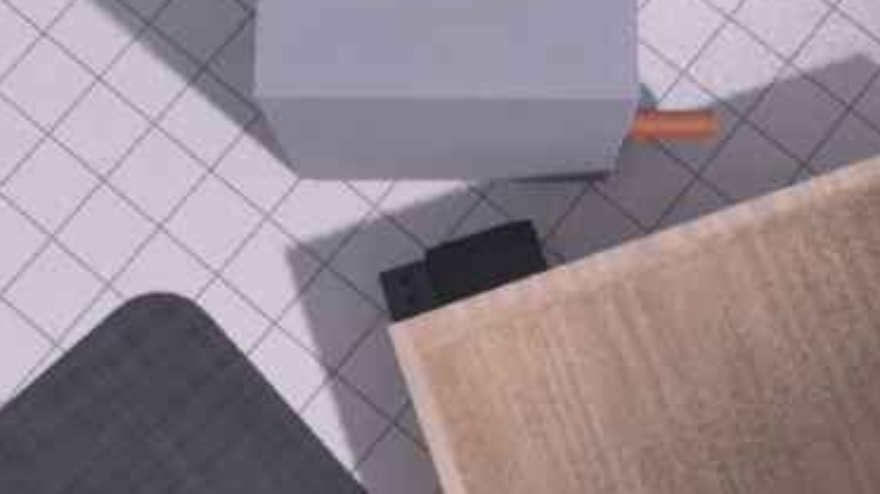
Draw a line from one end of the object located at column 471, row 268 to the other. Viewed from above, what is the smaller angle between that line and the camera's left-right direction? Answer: Approx. 18°
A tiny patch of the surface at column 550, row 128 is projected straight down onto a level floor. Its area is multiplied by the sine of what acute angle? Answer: Approx. 0°
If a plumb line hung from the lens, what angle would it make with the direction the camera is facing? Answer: Approx. 12°
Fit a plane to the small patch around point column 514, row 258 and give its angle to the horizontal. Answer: Approx. 1°
